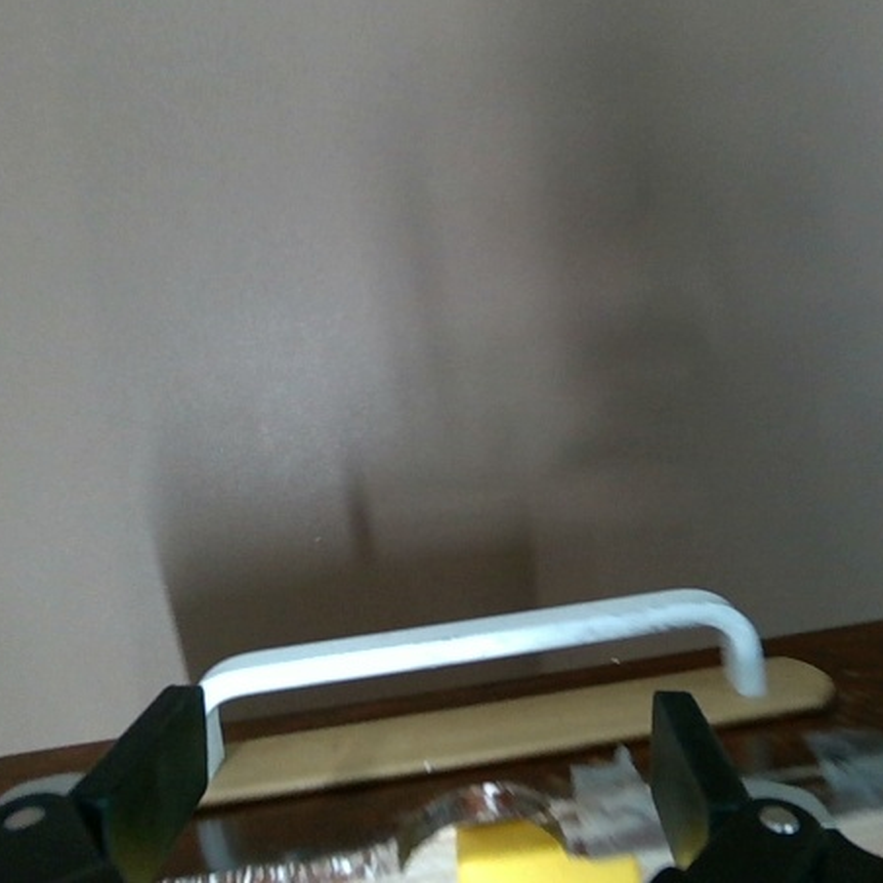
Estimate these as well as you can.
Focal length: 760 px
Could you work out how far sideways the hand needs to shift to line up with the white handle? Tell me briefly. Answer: 5.1 centimetres to the right, approximately.
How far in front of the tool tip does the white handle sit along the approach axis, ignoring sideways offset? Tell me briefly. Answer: Around 5.1 centimetres forward.
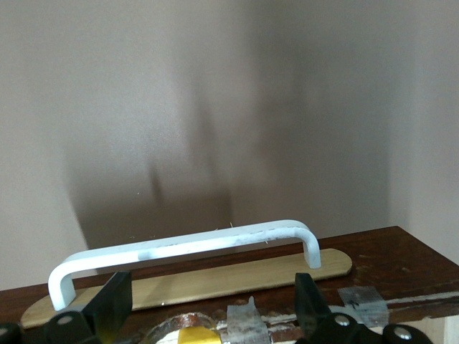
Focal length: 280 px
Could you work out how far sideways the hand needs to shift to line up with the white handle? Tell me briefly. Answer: 9.3 centimetres to the left, approximately.
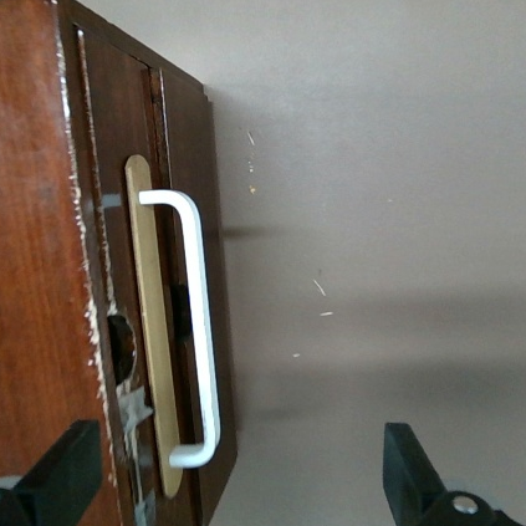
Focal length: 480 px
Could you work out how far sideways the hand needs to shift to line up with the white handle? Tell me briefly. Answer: 4.1 centimetres to the left, approximately.
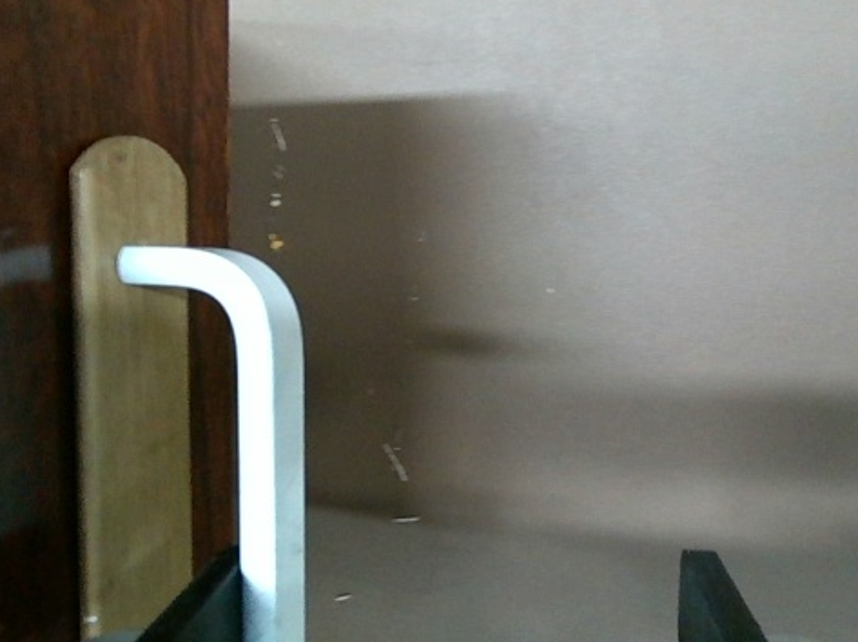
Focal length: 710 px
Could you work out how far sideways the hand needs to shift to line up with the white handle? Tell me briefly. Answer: 3.9 centimetres to the left, approximately.
